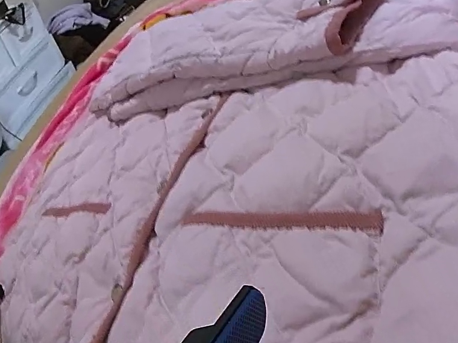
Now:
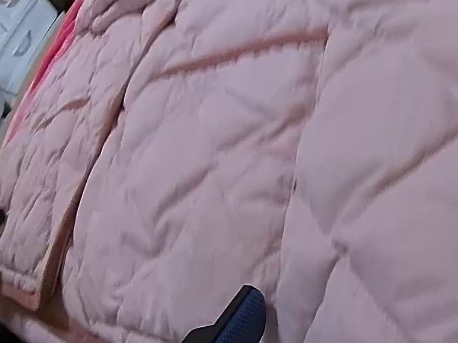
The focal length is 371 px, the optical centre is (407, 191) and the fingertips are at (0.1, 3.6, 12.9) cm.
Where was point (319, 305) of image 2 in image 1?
out of view
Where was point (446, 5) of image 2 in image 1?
out of view
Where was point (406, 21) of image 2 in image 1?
out of view
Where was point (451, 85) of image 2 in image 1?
out of view
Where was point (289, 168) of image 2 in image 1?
out of view
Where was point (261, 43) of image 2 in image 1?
[316, 219]
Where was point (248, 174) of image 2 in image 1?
out of view
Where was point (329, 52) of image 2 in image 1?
[386, 243]
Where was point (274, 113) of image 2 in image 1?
[341, 305]
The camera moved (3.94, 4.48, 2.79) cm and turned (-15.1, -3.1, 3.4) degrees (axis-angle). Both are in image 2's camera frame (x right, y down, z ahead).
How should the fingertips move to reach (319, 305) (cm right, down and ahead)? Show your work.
In image 1: out of view, so can't triangulate
Depth ≈ 10.8 cm
Right of the camera ≈ -2.7 cm
Down from the camera ≈ 3.5 cm
From the fingertips = (right, down, depth) − fingertips = (-2.7, 3.5, 10.8) − (0.1, 3.6, 12.9) = (-2.8, -0.1, -2.1) cm
Between the fingers? maybe
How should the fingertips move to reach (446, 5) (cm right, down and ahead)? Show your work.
In image 1: out of view, so can't triangulate
Depth ≈ 17.1 cm
Right of the camera ≈ 2.0 cm
Down from the camera ≈ -9.5 cm
From the fingertips = (right, down, depth) − fingertips = (2.0, -9.5, 17.1) − (0.1, 3.6, 12.9) = (1.9, -13.1, 4.2) cm
Between the fingers? no
